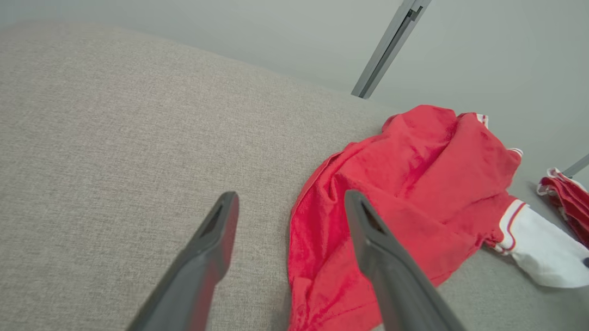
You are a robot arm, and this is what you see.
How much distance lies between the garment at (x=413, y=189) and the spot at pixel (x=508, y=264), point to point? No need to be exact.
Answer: 6 inches
